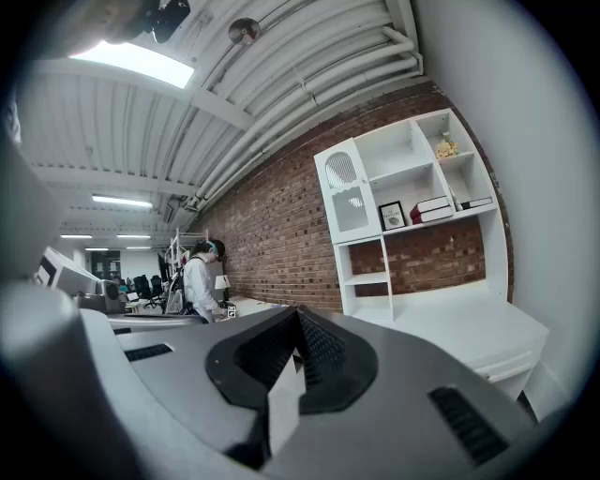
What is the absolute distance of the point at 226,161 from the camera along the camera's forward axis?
159.2 centimetres

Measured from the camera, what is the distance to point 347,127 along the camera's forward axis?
114.4cm

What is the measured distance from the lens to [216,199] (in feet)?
8.488

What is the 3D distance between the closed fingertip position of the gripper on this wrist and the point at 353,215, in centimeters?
80.2

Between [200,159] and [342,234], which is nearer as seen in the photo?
[342,234]

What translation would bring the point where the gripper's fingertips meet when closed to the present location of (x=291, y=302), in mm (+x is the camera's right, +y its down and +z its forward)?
(-93, 662, 1366)

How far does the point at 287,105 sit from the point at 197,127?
128.1cm

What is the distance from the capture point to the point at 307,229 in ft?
4.536

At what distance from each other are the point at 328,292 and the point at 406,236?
2.633ft

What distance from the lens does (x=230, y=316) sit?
3.598ft

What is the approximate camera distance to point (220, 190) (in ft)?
7.085

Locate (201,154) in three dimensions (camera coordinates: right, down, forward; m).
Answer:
(-1.576, -1.320, 1.798)

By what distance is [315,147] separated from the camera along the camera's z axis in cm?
134.8

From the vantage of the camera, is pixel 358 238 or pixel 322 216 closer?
pixel 358 238

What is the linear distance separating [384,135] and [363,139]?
153mm

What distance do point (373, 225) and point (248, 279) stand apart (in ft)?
5.774

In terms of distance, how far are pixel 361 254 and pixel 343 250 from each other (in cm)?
22.4

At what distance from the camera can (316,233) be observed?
4.350 feet

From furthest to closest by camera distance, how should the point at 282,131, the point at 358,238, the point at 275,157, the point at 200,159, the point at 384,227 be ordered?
the point at 200,159, the point at 275,157, the point at 282,131, the point at 384,227, the point at 358,238

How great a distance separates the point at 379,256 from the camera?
0.999 metres

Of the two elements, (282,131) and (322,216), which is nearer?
(322,216)

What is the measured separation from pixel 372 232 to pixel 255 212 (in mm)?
1518

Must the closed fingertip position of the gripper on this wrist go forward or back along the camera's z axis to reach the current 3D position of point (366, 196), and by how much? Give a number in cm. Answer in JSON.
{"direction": "forward", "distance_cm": 66.4}

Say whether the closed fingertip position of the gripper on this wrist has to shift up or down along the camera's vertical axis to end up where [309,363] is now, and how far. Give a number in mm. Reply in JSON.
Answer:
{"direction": "down", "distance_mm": 36}

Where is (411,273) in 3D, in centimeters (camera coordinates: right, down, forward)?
(80.5, 26.3, 86.2)

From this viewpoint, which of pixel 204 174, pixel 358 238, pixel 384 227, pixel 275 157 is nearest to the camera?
pixel 358 238

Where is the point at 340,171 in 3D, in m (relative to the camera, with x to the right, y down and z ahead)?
(0.265, -0.432, 0.860)
